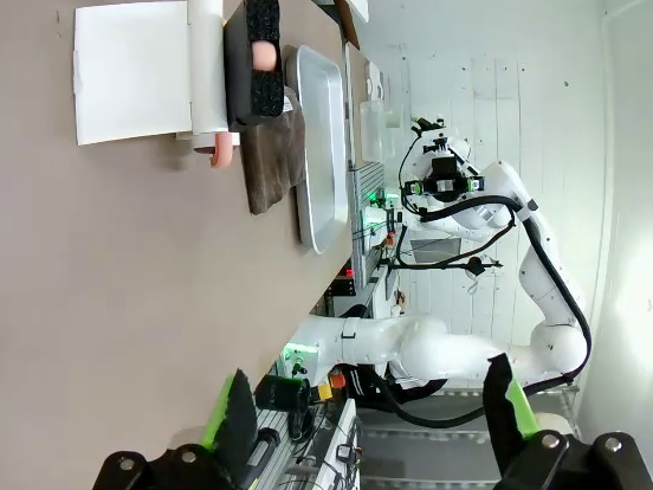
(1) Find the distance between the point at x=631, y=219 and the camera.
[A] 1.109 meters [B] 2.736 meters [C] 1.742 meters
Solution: [B] 2.736 meters
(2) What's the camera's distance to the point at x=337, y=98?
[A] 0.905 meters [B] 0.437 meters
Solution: [A] 0.905 meters
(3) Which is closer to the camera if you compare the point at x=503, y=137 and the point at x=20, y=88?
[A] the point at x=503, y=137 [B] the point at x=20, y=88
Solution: [B] the point at x=20, y=88
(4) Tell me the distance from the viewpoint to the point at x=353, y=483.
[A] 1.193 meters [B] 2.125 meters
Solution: [A] 1.193 meters
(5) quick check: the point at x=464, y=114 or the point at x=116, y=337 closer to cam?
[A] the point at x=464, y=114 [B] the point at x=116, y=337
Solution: [B] the point at x=116, y=337
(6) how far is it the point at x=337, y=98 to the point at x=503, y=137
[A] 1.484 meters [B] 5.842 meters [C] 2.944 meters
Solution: [C] 2.944 meters
